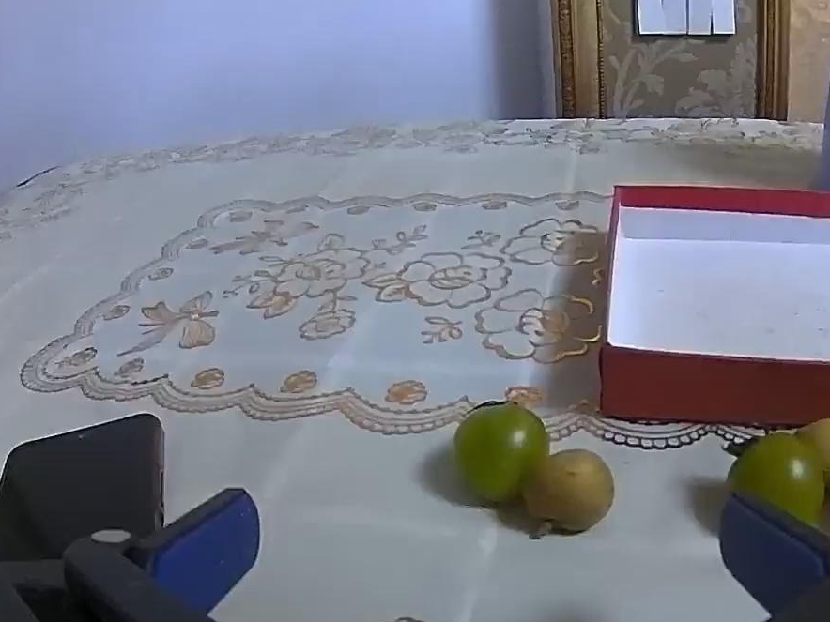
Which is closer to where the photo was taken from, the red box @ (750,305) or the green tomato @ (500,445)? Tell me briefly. Closer: the green tomato
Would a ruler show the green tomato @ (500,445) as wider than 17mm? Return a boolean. true
